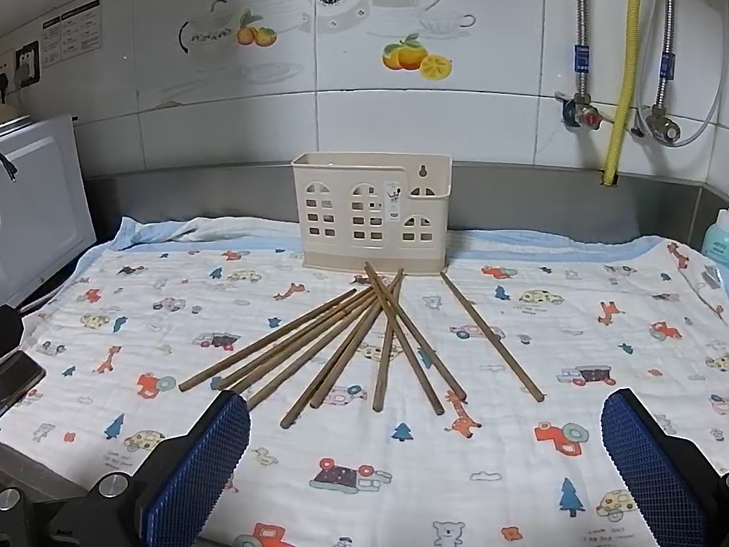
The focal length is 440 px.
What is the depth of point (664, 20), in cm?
51.4
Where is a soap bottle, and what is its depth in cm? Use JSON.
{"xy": [726, 242], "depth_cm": 49.5}
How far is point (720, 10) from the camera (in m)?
0.489
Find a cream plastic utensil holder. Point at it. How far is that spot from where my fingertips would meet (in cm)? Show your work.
Where the fingertips would meet: pixel (425, 391), depth ≈ 12.9 cm
Cream plastic utensil holder: pixel (377, 207), depth ≈ 52.1 cm
Ahead = object depth - fingertip depth = 52.1 - 12.9 = 39.2 cm
Right of the fingertips ≈ -5.4 cm
Down from the fingertips ≈ -11.4 cm
Total distance = √(ahead² + right² + down²) = √(39.2² + (-5.4)² + (-11.4)²) = 41.2 cm
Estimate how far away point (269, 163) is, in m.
0.639
